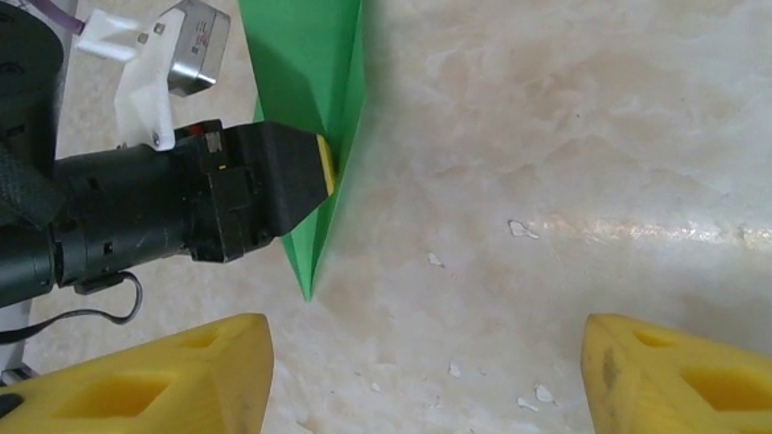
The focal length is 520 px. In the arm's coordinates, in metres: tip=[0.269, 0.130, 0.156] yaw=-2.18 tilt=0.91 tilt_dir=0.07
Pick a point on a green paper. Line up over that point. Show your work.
Green paper: at (301, 24)
Going straight down, the gripper lands at: (657, 291)
Offset right in the picture ~ -0.175 m
Offset up in the picture ~ 0.148 m
Picture right, in the arm's axes = (cos(yaw), sin(yaw)) = (cos(-2.18), sin(-2.18)) = (-0.572, -0.820)
Picture up, in the arm's axes = (-sin(yaw), cos(yaw)) = (0.820, -0.572)
Move = offset right * picture right + offset up * picture up = -0.175 * (-0.572, -0.820) + 0.148 * (0.820, -0.572) = (0.221, 0.059) m
Target = tip + move = (0.269, 0.130) + (0.221, 0.059) = (0.490, 0.189) m
Distance to move = sqrt(0.221**2 + 0.059**2) = 0.229 m
Lined up already (within 0.02 m)? 0.229 >= 0.02, so no
